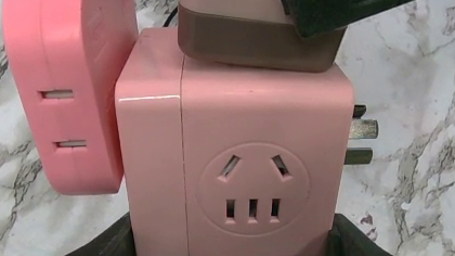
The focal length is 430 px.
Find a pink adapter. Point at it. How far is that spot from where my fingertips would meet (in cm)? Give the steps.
Where the fingertips would meet: pixel (238, 223), depth ≈ 14.9 cm
Pink adapter: pixel (234, 152), depth ≈ 11.1 cm
Forward = object depth - fingertip depth = 11.1 - 14.9 = -3.8 cm
Right of the fingertips ≈ 0.1 cm
Down from the fingertips ≈ -2.3 cm
Straight-line distance = √(forward² + right² + down²) = √((-3.8)² + 0.1² + (-2.3)²) = 4.4 cm
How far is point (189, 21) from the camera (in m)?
0.096
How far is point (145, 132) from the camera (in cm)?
10.6
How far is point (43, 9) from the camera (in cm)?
9.1
